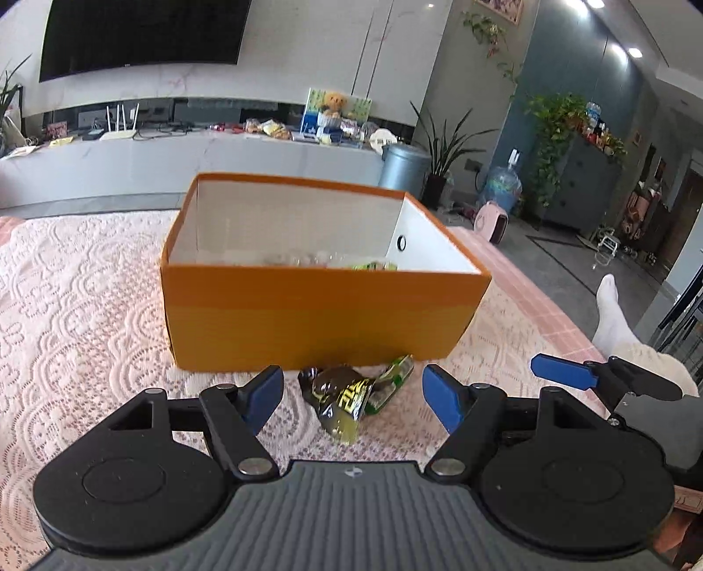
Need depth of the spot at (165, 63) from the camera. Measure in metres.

~1.15 meters

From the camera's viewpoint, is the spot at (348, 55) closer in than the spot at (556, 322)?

no

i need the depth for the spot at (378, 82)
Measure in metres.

~1.68 meters

